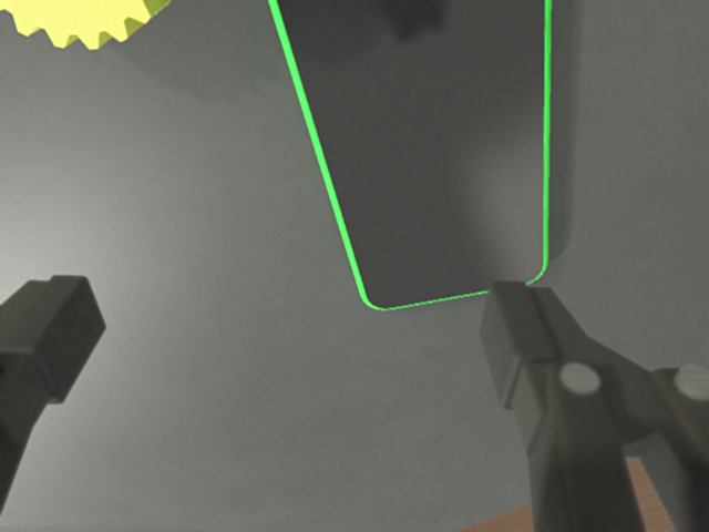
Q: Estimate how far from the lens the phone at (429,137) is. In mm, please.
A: 161 mm
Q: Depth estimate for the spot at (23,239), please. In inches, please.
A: 8 in
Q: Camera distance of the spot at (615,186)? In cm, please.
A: 18 cm
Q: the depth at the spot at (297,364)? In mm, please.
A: 243 mm
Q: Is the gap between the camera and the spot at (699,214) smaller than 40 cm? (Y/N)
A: Y
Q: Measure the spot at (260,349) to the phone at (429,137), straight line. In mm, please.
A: 130 mm
